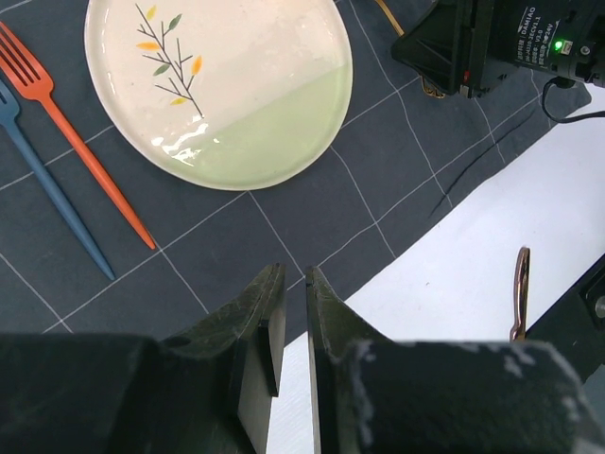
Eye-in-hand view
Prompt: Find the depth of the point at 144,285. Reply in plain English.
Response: 29.4 centimetres or so.

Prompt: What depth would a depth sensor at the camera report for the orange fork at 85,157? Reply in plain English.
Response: Depth: 27.0 centimetres.

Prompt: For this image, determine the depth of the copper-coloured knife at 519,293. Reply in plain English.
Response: Looks like 44.3 centimetres.

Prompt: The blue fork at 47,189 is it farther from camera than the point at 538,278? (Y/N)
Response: N

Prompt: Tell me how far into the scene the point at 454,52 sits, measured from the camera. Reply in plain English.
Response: Somewhere near 24.9 centimetres.

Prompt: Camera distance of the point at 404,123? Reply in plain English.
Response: 36.7 centimetres.

